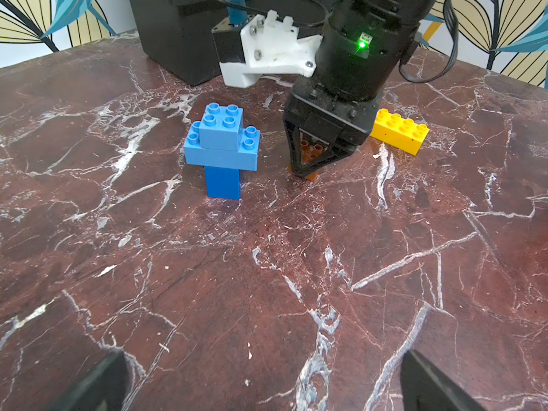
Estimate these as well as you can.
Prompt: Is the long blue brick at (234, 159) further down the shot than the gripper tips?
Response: No.

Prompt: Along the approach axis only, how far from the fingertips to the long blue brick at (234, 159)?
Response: About 16.8 cm.

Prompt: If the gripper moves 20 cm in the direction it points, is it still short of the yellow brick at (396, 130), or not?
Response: Yes.

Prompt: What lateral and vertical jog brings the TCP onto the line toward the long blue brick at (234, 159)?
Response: Left 2.2 cm, up 0.9 cm.

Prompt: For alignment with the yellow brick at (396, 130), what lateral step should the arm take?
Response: Right 16.2 cm.

